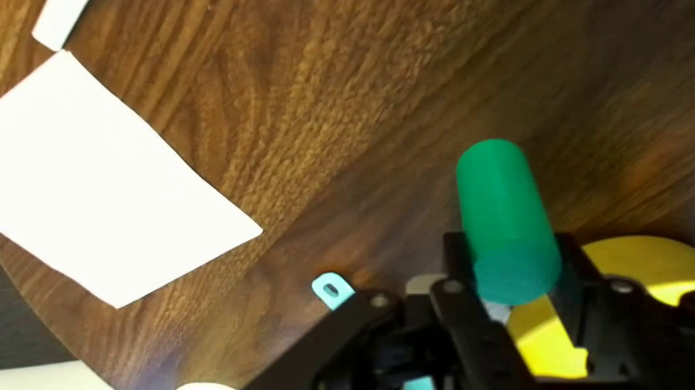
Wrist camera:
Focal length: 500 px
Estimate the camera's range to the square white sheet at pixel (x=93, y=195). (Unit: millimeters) 261 millimeters.
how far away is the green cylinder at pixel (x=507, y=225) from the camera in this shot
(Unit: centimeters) I'd say 15.3 centimeters.
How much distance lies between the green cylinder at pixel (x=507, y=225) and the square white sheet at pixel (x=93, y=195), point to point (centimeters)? ~22.4 centimeters
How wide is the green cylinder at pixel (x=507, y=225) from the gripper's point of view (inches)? Best guess: 1.1 inches.
